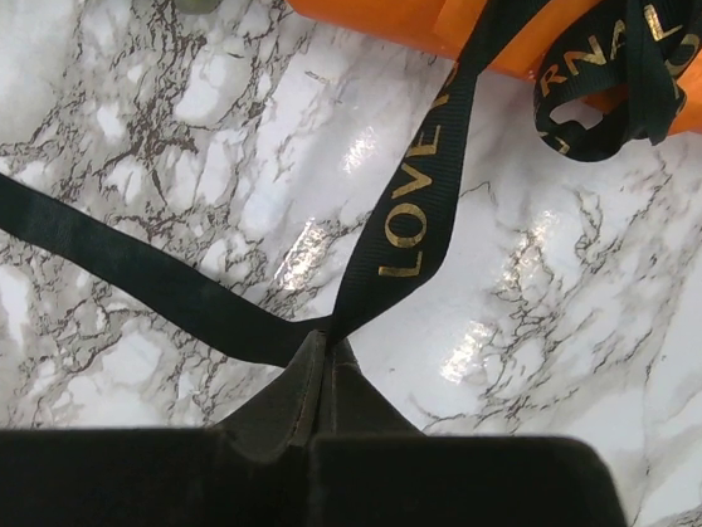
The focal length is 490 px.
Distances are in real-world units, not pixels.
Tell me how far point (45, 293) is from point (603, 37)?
9.74 inches

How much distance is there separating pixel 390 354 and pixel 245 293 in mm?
71

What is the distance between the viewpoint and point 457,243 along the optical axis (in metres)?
0.21

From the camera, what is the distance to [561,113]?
0.608 feet

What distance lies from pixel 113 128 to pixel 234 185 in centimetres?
5.7

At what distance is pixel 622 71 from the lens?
129 millimetres

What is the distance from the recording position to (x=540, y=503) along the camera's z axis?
0.100ft

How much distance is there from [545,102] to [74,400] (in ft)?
0.83

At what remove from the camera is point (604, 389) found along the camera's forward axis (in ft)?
0.71

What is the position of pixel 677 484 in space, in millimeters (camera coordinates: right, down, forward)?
(154, 104, 226)

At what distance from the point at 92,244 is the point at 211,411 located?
9.8 centimetres

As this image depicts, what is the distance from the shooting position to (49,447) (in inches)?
1.29

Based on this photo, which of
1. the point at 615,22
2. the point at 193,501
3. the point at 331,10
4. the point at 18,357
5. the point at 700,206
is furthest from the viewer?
the point at 18,357

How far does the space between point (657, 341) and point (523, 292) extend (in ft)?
0.20

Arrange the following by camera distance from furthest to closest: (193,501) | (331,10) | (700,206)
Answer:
(700,206) → (331,10) → (193,501)

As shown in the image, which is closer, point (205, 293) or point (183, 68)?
point (183, 68)

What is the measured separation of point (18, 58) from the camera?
0.21 meters

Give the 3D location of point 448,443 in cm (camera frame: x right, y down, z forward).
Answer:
(0.7, 1.2, 3.3)

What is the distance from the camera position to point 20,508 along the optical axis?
0.099 feet

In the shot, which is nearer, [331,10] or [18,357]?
[331,10]

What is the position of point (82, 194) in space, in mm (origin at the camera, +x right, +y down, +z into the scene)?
(-120, -31, 219)

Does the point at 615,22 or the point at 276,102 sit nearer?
the point at 615,22

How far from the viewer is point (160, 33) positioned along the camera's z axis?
19.8 cm
